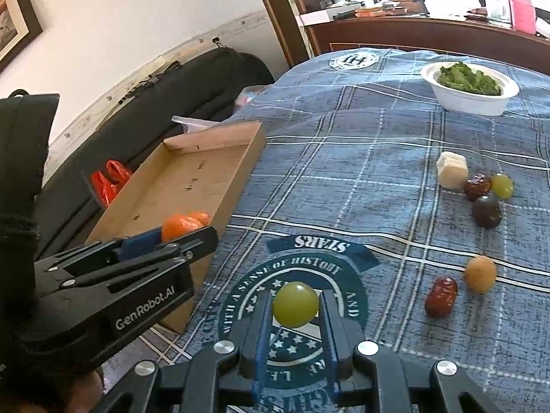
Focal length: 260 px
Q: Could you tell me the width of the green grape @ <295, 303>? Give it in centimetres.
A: ~2.3 cm
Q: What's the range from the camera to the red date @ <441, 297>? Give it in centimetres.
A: ~14.6 cm
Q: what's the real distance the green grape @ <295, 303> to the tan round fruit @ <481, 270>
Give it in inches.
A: ~5.1 in
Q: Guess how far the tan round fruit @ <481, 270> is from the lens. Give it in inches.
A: ~5.6 in
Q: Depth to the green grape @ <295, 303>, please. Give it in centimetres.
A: ~11.4 cm
